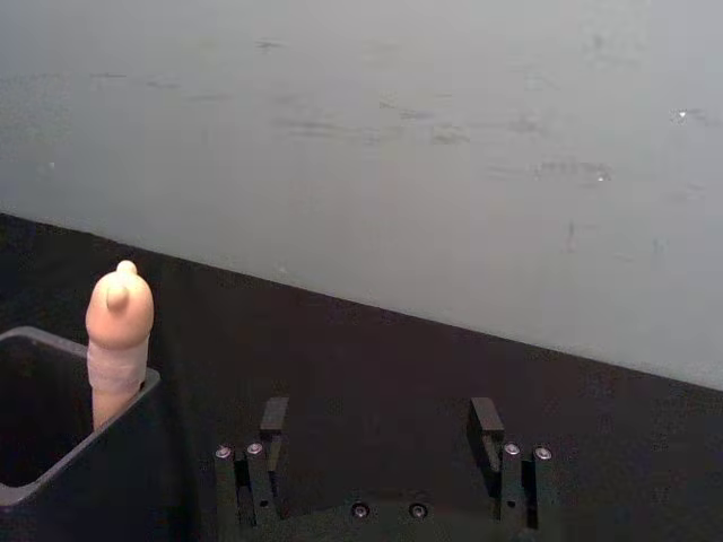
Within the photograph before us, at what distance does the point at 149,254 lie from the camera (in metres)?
0.476

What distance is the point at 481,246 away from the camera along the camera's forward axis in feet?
1.264

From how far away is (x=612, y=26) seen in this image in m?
0.292

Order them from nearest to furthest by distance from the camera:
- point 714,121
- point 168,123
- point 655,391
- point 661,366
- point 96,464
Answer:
point 96,464 < point 714,121 < point 655,391 < point 661,366 < point 168,123

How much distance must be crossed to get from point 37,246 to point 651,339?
1.984 feet

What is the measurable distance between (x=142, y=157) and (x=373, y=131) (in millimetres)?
248

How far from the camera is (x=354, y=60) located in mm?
352

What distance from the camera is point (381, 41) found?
13.38 inches

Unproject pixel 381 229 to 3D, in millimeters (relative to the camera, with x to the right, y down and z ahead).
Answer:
(21, -38, 407)

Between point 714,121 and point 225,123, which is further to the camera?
point 225,123

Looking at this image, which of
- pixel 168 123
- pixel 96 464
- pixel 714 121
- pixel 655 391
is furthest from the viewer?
pixel 168 123

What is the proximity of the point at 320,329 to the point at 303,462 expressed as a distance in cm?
12.9

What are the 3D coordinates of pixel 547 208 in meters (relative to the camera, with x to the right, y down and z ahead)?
(0.151, -0.050, 0.355)

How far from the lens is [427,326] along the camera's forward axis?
0.402m

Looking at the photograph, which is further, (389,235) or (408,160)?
(389,235)

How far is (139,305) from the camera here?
0.406 ft

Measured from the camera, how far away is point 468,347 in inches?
15.02

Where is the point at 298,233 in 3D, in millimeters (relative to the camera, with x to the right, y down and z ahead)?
(-59, -37, 435)

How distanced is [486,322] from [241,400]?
22.9 centimetres

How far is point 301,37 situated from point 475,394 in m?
0.314

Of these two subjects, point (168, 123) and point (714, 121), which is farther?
point (168, 123)

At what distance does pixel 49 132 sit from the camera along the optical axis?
18.79 inches

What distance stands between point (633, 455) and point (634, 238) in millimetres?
160
